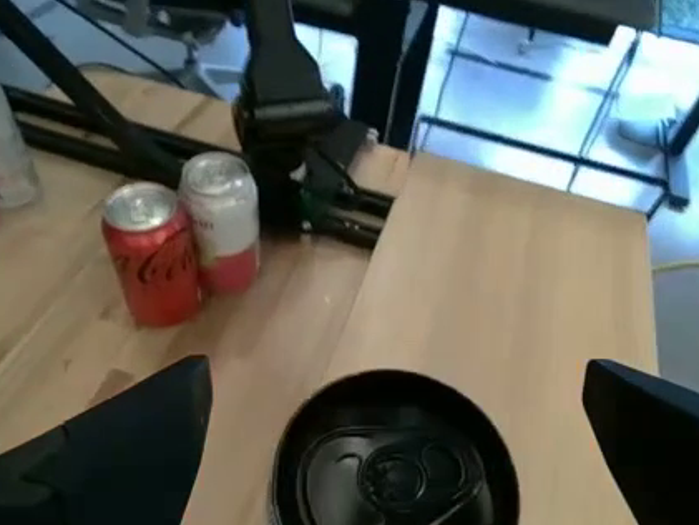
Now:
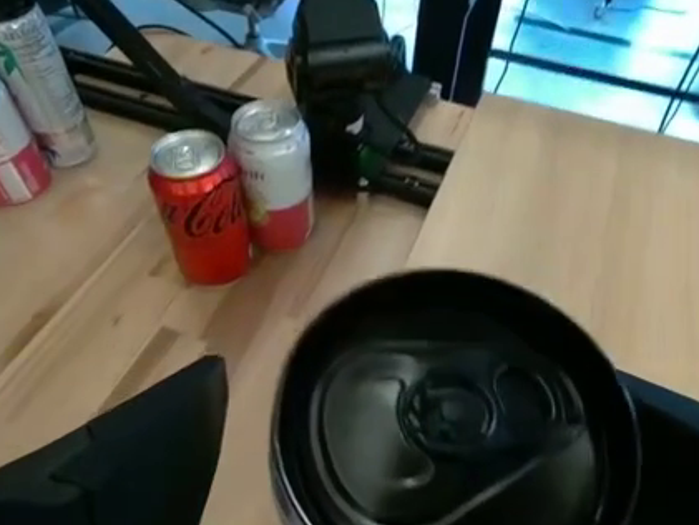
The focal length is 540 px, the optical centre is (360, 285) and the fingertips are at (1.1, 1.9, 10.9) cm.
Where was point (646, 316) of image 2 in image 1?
[554, 355]
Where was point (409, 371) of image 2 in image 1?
[364, 449]
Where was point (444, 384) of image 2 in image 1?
[389, 458]
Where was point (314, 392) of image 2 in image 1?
[299, 468]
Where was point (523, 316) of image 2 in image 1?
[445, 411]
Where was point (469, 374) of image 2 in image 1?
[406, 451]
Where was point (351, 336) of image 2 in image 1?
[322, 423]
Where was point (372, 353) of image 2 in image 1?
[338, 436]
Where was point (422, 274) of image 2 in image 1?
[373, 373]
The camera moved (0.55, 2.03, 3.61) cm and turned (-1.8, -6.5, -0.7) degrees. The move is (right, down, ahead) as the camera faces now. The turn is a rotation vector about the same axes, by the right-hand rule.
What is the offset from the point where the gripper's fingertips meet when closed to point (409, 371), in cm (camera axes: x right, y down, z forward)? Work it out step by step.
Same point in image 1: (364, 449)
Lens distortion: small
Without the rotation = (364, 449) rotated by (1.8, 6.5, 0.7) degrees = (423, 432)
Disparity in y = 432 - 371 = 61 px
Pixels from centre = 432 - 285 = 147 px
Depth = (focal length * move down - pixels from centre * move ahead) / disparity = (540 * 2.03 - 147 * 3.61) / 61 = (1096.2 - 530.67) / 61 = 565.53 / 61 = 9.3 cm
Right of the camera = (x - centre x) * depth / focal length = (409 - 360) * 9.3 / 540 = 0.8 cm
Down from the camera = (y - centre y) * depth / focal length = (371 - 285) * 9.3 / 540 = 1.5 cm
Offset = (right, down, depth) - fingertips = (0.8, 1.5, 9.3) - (1.1, 1.9, 10.9) = (-0.3, -0.4, -1.6) cm
Between the fingers? yes
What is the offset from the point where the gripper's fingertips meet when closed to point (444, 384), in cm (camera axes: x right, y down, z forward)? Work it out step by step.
Same point in image 1: (389, 458)
Lens distortion: small
Without the rotation = (389, 458) rotated by (1.8, 6.5, 0.7) degrees = (448, 442)
Disparity in y = 442 - 384 = 58 px
Pixels from centre = 442 - 285 = 157 px
Depth = (focal length * move down - pixels from centre * move ahead) / disparity = (540 * 2.03 - 157 * 3.61) / 58 = (1096.2 - 566.77) / 58 = 529.43 / 58 = 9.1 cm
Right of the camera = (x - centre x) * depth / focal length = (444 - 360) * 9.1 / 540 = 1.4 cm
Down from the camera = (y - centre y) * depth / focal length = (384 - 285) * 9.1 / 540 = 1.7 cm
Offset = (right, down, depth) - fingertips = (1.4, 1.7, 9.1) - (1.1, 1.9, 10.9) = (0.3, -0.2, -1.8) cm
Between the fingers? yes
